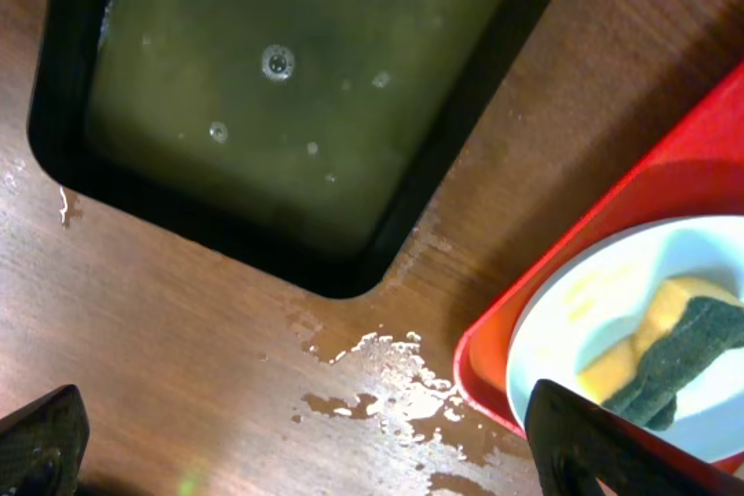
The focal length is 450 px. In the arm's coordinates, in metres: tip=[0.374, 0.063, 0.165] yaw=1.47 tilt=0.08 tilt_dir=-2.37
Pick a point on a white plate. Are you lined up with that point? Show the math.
White plate: at (586, 309)
Where the gripper would land: (327, 188)
Gap right in the picture ≈ 0.161 m
Gap up in the picture ≈ -0.072 m
Picture right, in the arm's axes = (cos(yaw), sin(yaw)) = (cos(1.47), sin(1.47)) = (0.101, 0.995)
Picture up, in the arm's axes = (-sin(yaw), cos(yaw)) = (-0.995, 0.101)
Move = gap right × picture right + gap up × picture up = 0.161 × (0.101, 0.995) + (-0.072) × (-0.995, 0.101) = (0.088, 0.153) m
New position = tip + move = (0.374, 0.063) + (0.088, 0.153) = (0.462, 0.216) m
Length of the move = √(0.088² + 0.153²) = 0.177 m
Lined up (within 0.02 m)? 0.177 ≥ 0.02, so no
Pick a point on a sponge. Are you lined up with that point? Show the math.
Sponge: at (692, 328)
Where the gripper would land: (327, 188)
Gap right in the picture ≈ 0.203 m
Gap up in the picture ≈ -0.065 m
Picture right, in the arm's axes = (cos(yaw), sin(yaw)) = (cos(1.47), sin(1.47)) = (0.101, 0.995)
Picture up, in the arm's axes = (-sin(yaw), cos(yaw)) = (-0.995, 0.101)
Move = gap right × picture right + gap up × picture up = 0.203 × (0.101, 0.995) + (-0.065) × (-0.995, 0.101) = (0.085, 0.195) m
New position = tip + move = (0.374, 0.063) + (0.085, 0.195) = (0.459, 0.258) m
Length of the move = √(0.085² + 0.195²) = 0.213 m
Lined up (within 0.02 m)? 0.213 ≥ 0.02, so no
